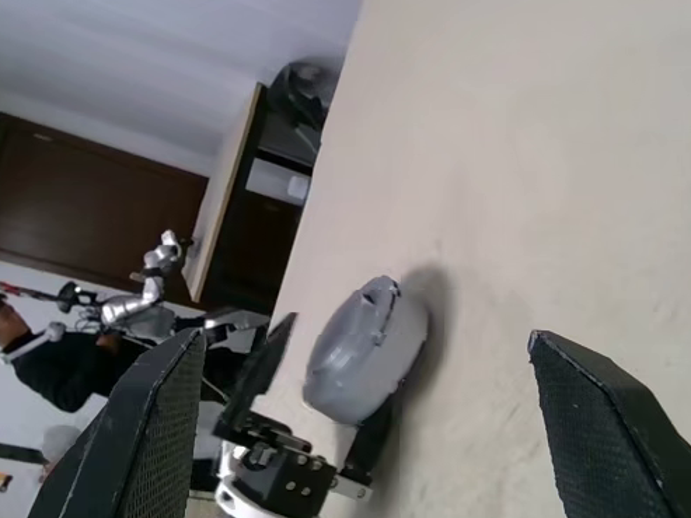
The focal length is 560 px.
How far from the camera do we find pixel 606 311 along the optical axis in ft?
0.696

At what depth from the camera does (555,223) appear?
253 mm

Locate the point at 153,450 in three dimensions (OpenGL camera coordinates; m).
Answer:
(-0.026, -0.026, -0.073)

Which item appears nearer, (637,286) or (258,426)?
(637,286)

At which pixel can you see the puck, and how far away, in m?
(360,345), 0.321 m

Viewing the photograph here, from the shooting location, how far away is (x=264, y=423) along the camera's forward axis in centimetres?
32.3

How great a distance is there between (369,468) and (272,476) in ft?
0.210

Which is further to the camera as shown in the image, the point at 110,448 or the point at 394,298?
the point at 394,298

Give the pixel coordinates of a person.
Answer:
[18, 345]

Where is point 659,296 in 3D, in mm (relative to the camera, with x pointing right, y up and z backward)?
(106, -13, -193)

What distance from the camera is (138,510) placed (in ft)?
0.218

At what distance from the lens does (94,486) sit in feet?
0.205

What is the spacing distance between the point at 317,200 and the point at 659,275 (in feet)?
1.627

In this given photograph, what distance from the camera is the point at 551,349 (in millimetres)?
98

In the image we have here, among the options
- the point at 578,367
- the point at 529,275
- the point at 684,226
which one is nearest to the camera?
the point at 578,367

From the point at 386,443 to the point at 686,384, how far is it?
190 millimetres

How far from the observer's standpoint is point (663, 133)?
0.699 feet

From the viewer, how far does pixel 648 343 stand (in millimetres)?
191

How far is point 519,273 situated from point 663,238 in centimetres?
7.6
